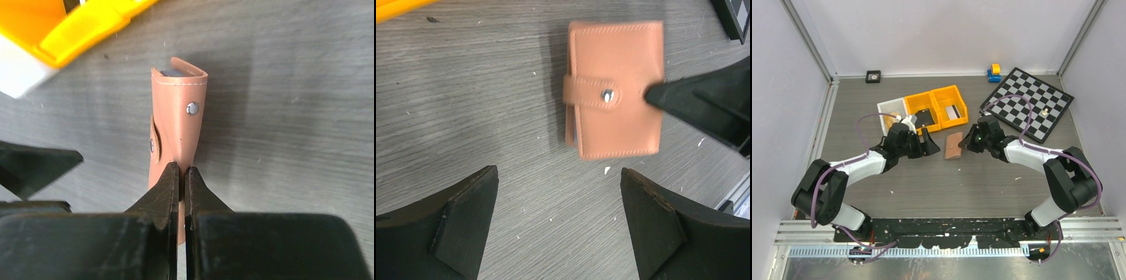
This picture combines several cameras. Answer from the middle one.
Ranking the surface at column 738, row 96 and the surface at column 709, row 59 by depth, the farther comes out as the surface at column 709, row 59.
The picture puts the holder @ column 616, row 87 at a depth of 19.7cm.
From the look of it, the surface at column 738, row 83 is 18.3cm from the camera.
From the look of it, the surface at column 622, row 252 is 30.8cm from the camera.
